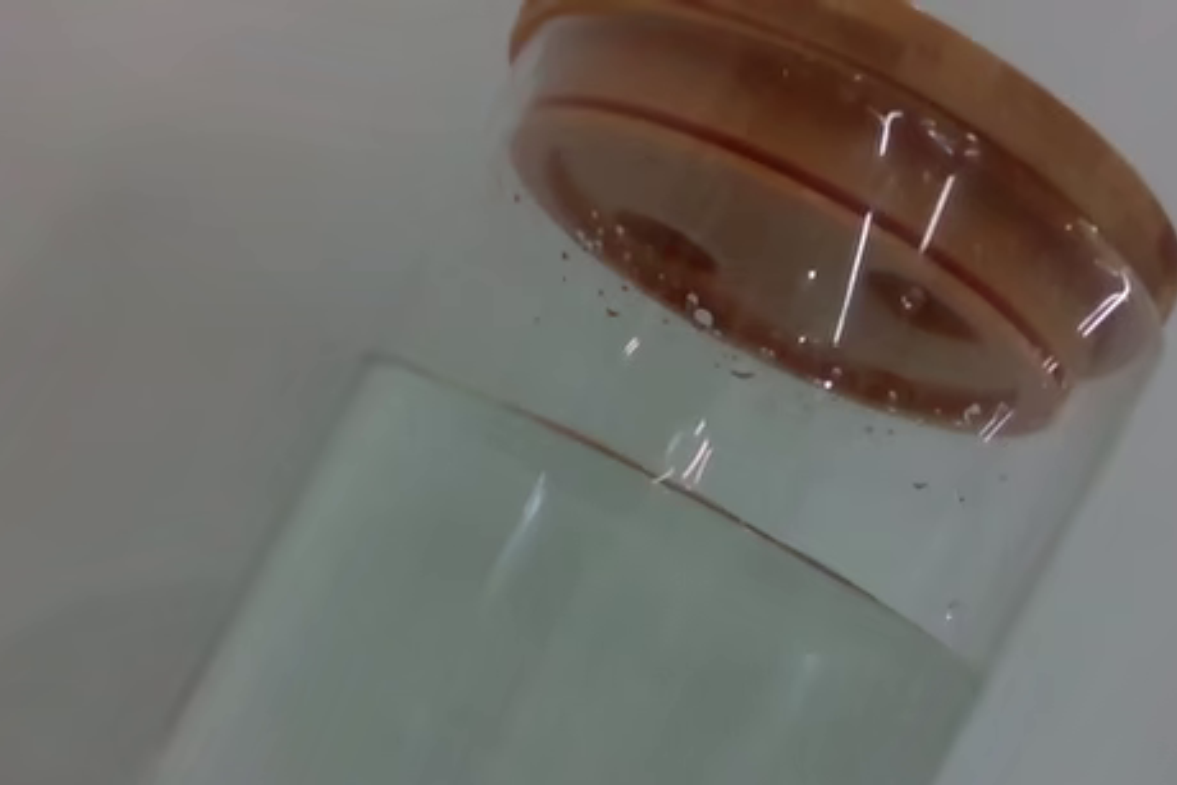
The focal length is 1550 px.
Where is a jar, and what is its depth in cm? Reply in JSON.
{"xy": [656, 556], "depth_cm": 26.6}
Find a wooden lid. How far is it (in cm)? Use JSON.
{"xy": [889, 39], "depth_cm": 25.9}
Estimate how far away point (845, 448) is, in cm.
28.4
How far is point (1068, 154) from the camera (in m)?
0.268
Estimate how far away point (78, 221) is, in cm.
38.7
